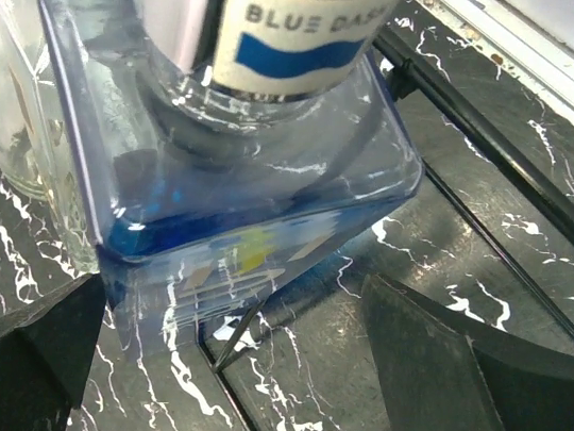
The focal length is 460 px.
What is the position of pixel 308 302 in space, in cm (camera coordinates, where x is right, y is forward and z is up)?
(1.3, 30.5, -5.7)

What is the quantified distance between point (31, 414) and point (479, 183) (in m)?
0.256

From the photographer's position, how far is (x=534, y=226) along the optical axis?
0.266 m

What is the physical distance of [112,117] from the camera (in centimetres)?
8.1

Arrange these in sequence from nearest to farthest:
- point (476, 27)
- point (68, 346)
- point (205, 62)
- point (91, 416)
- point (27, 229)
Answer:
point (205, 62) → point (68, 346) → point (476, 27) → point (91, 416) → point (27, 229)

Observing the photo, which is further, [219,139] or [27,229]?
[27,229]

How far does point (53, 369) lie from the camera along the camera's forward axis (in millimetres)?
100

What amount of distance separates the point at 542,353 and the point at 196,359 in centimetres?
27.9

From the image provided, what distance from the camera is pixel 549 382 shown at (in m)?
0.065

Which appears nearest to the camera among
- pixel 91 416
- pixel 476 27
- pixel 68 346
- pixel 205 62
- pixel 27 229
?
pixel 205 62

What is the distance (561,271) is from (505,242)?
31 millimetres

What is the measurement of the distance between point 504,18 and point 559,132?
0.247ft

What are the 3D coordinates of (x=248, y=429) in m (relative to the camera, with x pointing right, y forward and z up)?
(-0.027, 0.307, -0.144)

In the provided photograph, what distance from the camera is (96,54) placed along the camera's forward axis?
3.38 inches

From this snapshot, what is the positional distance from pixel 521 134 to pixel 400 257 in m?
0.096

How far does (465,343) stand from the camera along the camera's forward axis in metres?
0.090

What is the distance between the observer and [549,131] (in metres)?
0.270

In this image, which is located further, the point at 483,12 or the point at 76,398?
the point at 483,12

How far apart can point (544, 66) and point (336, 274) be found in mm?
167

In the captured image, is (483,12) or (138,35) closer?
(138,35)

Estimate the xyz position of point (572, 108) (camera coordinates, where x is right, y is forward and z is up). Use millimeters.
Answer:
(154, 267, 58)

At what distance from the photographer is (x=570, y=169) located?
0.264 meters

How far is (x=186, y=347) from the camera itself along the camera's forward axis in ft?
1.091
